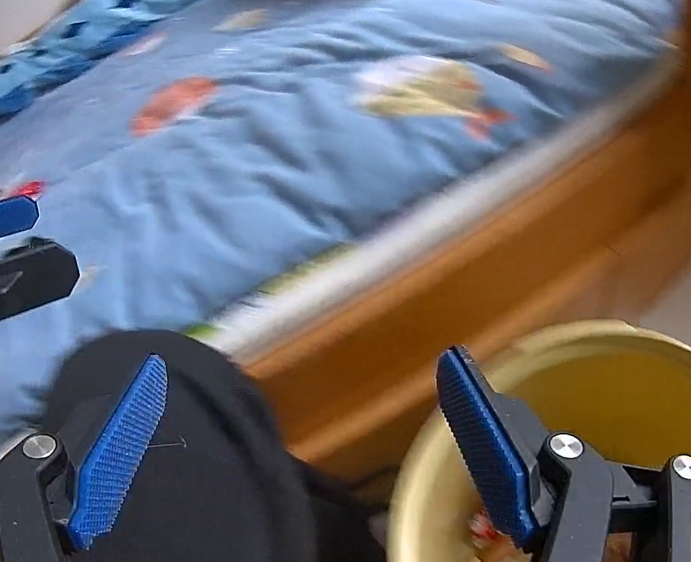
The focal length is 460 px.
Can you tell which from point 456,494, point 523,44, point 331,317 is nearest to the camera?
point 331,317

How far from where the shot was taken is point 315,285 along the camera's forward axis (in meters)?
0.319

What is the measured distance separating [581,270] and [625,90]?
175 mm

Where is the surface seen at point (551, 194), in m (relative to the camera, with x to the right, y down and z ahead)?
(0.166, -0.065, 0.338)

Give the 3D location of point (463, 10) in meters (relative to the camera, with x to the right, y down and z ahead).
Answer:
(0.141, -0.297, 0.442)

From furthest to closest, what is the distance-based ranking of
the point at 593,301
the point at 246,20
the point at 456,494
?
1. the point at 246,20
2. the point at 593,301
3. the point at 456,494

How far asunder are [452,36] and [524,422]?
437mm

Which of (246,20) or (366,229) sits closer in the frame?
(366,229)

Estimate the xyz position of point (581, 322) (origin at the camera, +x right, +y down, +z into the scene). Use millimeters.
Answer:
(258, 49, 454)

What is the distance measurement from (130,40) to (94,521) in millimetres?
1318

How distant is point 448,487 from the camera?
361 millimetres

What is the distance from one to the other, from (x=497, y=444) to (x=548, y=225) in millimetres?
310

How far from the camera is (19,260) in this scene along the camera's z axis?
0.109 m

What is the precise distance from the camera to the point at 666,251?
48.5 cm

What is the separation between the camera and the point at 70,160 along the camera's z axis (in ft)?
1.787

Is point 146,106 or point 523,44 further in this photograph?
point 146,106

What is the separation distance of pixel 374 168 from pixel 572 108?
179 millimetres

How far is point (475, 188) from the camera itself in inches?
13.07

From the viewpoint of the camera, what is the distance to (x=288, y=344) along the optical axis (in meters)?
0.315

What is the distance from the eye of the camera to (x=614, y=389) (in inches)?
13.53

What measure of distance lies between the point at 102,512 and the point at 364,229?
27.3 centimetres

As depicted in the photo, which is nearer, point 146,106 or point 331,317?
point 331,317

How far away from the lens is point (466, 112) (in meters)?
0.337
